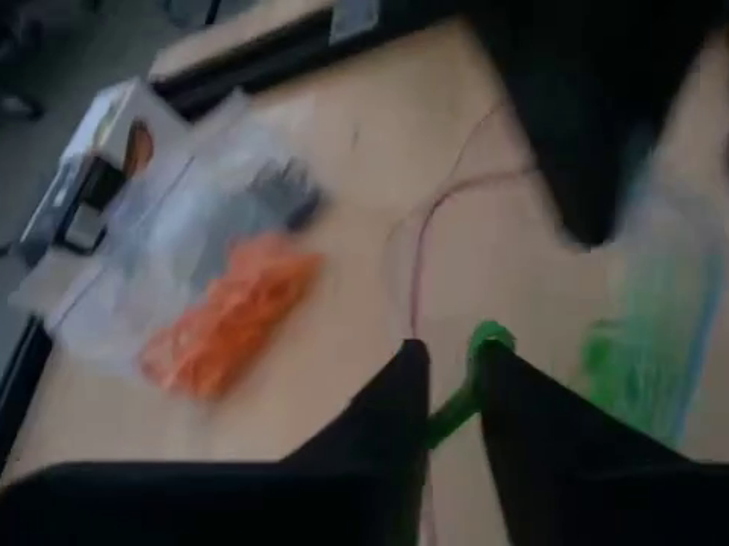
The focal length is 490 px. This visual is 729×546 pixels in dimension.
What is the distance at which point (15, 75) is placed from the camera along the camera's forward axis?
3.59 metres

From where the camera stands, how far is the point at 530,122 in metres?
0.12

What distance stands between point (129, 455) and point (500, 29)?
36.5 cm

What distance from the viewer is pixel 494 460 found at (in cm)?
9.0

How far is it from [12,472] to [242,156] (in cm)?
30.6

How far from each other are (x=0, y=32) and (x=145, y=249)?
13.755 ft

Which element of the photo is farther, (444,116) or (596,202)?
(444,116)

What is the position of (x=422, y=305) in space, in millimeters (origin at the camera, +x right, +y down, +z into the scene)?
(37, 20, 304)

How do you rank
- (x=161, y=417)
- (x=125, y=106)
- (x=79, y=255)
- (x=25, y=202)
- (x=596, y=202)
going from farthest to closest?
(x=25, y=202)
(x=125, y=106)
(x=79, y=255)
(x=161, y=417)
(x=596, y=202)

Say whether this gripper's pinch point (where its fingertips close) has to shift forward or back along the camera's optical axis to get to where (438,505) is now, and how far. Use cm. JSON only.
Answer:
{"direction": "forward", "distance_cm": 13.4}

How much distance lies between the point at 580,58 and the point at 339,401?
0.801ft

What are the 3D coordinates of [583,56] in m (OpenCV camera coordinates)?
(0.044, -0.043, 0.095)

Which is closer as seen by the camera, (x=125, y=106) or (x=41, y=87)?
(x=125, y=106)

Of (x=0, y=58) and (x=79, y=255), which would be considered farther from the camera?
(x=0, y=58)

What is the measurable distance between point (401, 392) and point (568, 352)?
0.649ft

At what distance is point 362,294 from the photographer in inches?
13.05

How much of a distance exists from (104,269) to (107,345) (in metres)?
0.07

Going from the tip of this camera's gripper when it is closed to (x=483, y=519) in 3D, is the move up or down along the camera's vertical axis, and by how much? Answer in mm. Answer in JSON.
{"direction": "down", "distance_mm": 98}

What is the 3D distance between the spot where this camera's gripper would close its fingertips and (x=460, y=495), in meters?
0.16

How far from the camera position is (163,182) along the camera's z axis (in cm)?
41.1

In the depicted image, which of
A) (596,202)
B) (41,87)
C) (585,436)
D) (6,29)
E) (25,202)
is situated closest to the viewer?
(585,436)

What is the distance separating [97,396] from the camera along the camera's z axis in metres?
0.41

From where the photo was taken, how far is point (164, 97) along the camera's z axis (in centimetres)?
58.2

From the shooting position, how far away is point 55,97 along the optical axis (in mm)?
3075

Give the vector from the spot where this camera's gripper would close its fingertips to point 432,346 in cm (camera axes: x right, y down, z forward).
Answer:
(2.0, 2.3, 17.9)

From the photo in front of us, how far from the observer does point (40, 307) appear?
40.5 centimetres

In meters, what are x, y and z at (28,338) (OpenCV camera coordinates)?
(-0.300, 0.060, 0.468)
